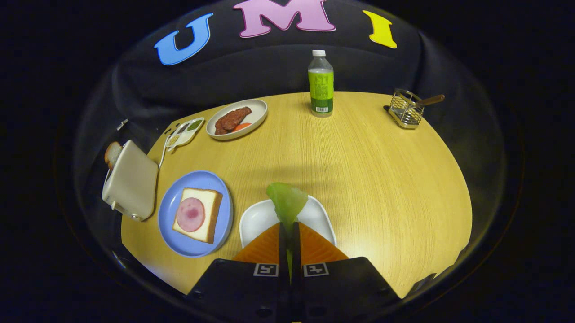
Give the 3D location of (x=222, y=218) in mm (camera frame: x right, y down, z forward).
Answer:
(-122, 102, 224)

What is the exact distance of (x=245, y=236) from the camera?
0.203 metres

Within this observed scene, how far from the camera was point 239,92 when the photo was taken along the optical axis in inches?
21.16

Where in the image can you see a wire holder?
(407, 109)

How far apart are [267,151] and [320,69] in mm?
254

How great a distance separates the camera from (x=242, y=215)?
227 mm

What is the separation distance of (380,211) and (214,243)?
28.7 cm

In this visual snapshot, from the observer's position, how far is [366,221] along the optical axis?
0.645ft

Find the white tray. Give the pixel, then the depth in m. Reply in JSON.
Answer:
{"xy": [257, 220], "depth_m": 0.223}

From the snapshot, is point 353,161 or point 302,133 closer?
point 353,161

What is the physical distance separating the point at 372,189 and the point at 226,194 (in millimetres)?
262

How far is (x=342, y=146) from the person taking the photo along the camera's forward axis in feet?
0.984

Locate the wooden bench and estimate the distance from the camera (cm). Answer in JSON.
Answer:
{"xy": [359, 171], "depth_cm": 25.6}

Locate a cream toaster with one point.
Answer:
[130, 181]

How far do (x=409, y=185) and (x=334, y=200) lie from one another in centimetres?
16.0

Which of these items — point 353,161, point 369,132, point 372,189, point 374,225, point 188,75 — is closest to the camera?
point 374,225

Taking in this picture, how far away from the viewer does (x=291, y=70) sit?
46.2 cm

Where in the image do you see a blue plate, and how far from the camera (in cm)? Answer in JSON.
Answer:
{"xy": [172, 211], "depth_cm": 23.6}

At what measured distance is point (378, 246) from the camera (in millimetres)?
165

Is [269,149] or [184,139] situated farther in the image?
[184,139]

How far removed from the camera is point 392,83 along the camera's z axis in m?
0.474

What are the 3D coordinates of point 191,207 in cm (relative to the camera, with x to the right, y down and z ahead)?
(-18.1, 8.3, 21.3)

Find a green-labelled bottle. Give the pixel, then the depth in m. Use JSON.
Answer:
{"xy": [320, 85], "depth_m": 0.290}
